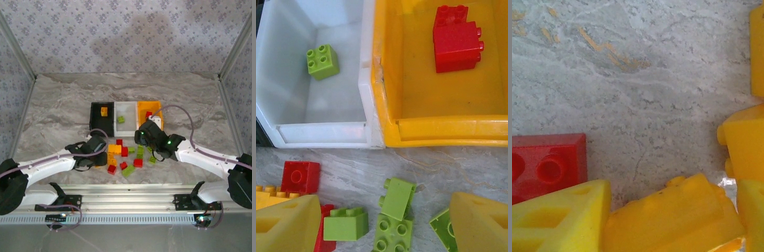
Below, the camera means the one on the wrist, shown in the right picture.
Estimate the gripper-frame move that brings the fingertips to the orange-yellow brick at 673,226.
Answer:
right: 0.0 centimetres; down: 0.0 centimetres; back: 1.4 centimetres
